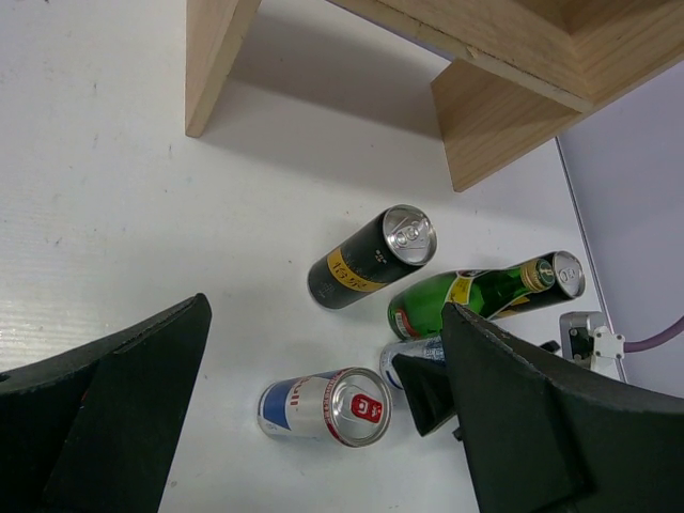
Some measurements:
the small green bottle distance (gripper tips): 28 cm
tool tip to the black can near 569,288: 38 cm
